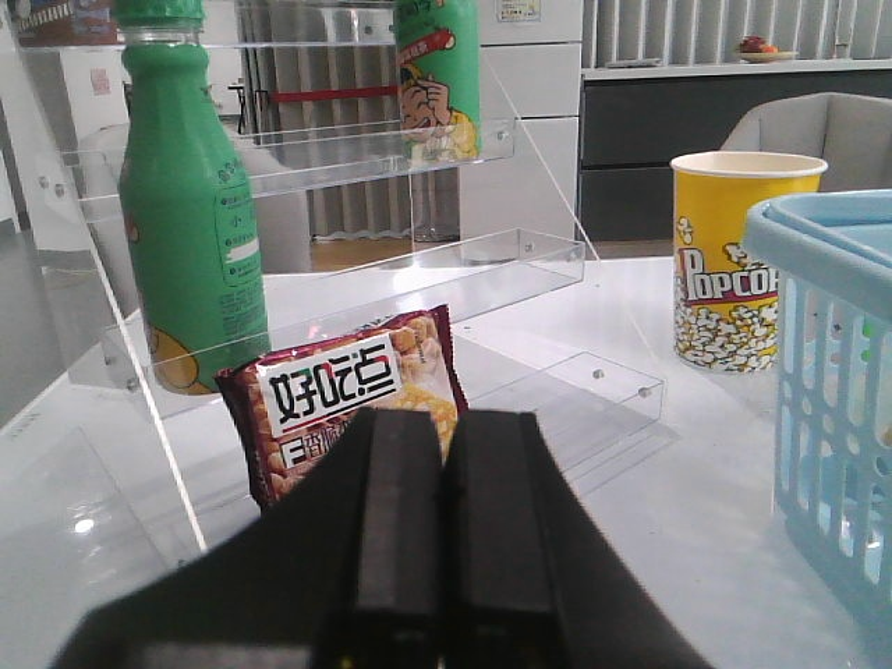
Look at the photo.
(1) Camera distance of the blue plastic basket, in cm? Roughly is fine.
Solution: roughly 29 cm
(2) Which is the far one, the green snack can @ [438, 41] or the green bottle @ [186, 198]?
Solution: the green snack can
